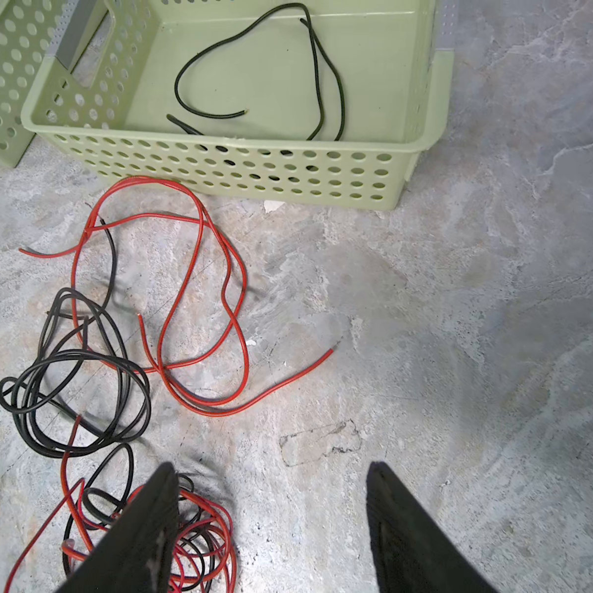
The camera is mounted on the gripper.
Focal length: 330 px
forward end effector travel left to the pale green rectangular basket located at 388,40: 31 cm
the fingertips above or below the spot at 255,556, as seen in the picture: above
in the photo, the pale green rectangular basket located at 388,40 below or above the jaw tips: above
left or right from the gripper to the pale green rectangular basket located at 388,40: right
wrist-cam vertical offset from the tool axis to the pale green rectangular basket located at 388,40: up: 15 cm
